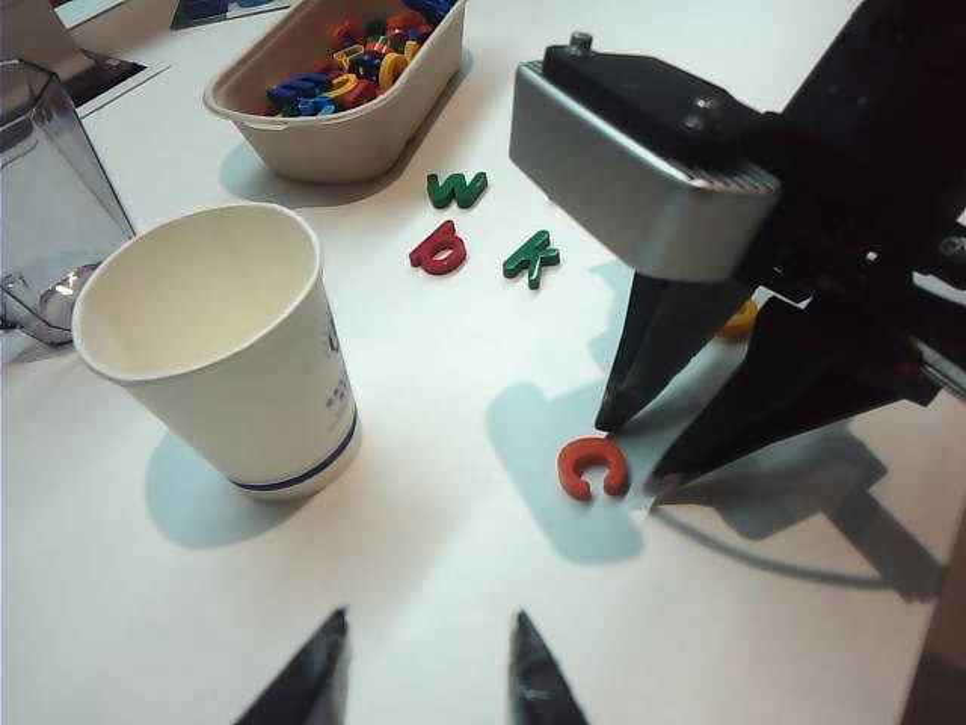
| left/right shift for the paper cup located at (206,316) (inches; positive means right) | -3.7 |
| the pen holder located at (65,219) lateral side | left |
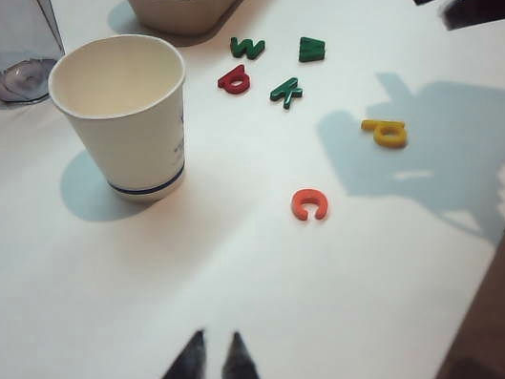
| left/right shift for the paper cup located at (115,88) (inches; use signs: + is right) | -3.3 |
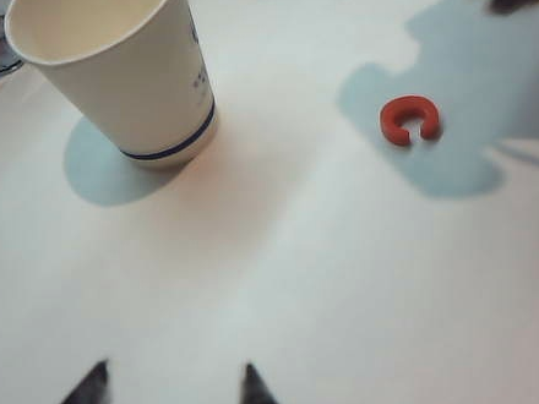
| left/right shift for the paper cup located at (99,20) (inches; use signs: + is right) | -2.0 |
